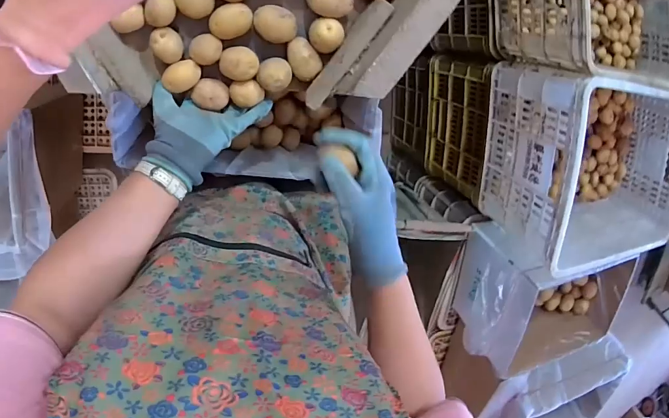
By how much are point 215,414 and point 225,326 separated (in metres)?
0.09

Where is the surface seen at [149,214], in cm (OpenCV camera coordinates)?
(-19.4, 0.8, 39.8)

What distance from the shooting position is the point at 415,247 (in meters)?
1.03

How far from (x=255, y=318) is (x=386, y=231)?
0.580ft

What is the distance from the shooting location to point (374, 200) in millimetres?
441

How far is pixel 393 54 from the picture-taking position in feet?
1.37

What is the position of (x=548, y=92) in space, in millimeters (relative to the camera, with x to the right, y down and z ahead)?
(400, -190, 636)

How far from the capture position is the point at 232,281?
404mm

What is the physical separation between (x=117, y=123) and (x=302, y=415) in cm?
54.0

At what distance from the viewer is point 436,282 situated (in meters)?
0.93

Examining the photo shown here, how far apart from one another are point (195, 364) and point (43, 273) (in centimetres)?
19.8

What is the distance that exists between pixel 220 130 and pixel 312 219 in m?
0.27

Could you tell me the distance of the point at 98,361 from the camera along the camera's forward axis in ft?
0.77

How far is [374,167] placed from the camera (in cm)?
43.7

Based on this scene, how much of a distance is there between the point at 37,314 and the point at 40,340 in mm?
62

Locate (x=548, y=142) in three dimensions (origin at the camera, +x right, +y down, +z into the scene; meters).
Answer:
(0.405, -0.108, 0.669)

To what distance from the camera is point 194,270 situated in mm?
406

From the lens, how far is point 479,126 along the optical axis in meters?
0.91
